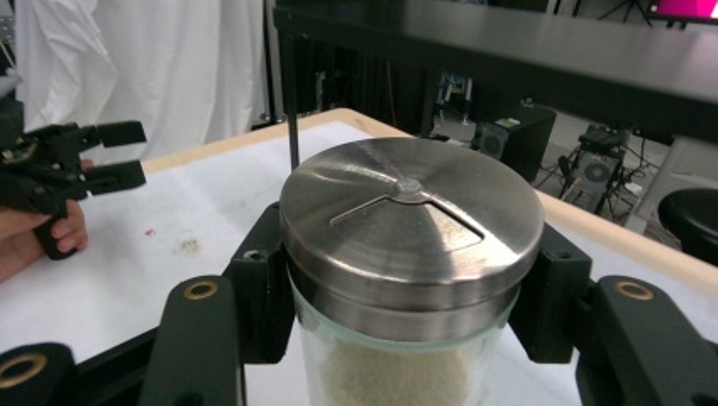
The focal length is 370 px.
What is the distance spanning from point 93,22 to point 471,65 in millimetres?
1563

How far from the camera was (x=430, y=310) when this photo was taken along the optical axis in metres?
0.062

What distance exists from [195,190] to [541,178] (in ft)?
6.186

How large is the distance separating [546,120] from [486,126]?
322 millimetres

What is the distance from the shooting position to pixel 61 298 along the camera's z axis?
1.036 feet

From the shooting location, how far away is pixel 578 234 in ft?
1.370

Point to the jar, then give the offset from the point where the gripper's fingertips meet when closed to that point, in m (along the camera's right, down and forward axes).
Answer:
[398,337], offset (-0.002, 0.018, -0.047)

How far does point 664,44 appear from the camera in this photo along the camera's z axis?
0.708 feet

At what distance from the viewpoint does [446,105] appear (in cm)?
242.6

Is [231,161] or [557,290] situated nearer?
[557,290]

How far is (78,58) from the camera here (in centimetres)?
129.7

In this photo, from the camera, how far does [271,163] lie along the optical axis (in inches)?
20.76

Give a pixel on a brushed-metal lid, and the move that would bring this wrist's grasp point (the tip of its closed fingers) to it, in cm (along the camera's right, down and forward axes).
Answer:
(410, 222), offset (0.1, -0.2, -4.0)

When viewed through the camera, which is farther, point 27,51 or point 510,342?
point 27,51

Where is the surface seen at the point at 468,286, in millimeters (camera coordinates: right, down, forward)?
(18, 14, 61)

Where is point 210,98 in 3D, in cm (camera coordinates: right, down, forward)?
(-64.1, -44.6, 159.0)

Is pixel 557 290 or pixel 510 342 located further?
pixel 510 342

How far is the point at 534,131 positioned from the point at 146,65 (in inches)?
65.67

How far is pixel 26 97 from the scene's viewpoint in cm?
127.9
